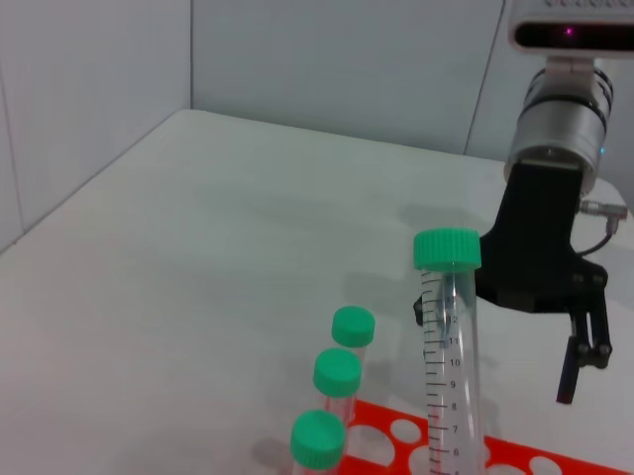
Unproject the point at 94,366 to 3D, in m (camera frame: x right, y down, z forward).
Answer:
(-0.144, 0.085, 0.406)

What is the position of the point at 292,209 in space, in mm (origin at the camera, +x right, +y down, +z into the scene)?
(-18, -32, 627)

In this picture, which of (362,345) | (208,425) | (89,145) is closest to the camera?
(362,345)

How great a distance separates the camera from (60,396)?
381 millimetres

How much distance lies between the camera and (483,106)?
2.580 ft

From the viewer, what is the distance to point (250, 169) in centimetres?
69.6

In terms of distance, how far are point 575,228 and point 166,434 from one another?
500mm

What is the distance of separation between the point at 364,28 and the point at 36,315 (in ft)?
1.713

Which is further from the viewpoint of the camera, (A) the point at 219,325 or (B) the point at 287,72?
(B) the point at 287,72

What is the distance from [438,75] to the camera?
0.775m

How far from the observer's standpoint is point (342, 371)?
26.1 cm

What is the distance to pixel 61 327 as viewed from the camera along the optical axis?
0.436 meters

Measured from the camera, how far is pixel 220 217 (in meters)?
0.595

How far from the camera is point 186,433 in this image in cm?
36.8

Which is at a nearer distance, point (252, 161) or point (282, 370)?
point (282, 370)

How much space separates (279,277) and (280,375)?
117mm

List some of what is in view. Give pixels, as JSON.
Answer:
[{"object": "tube", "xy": [451, 365]}]

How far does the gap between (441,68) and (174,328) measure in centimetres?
50.4
